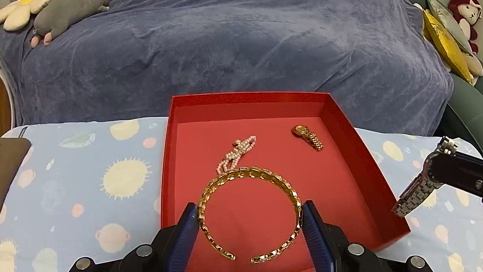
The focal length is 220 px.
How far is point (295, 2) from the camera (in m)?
0.842
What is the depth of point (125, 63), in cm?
61.0
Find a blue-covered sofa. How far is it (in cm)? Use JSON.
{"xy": [235, 30], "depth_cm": 63.2}
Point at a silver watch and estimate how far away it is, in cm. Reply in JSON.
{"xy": [416, 191], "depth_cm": 12.6}
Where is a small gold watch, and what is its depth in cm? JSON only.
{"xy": [307, 135], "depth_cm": 31.2}
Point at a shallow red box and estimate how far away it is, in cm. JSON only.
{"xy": [176, 169], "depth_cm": 26.2}
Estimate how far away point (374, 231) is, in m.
0.230
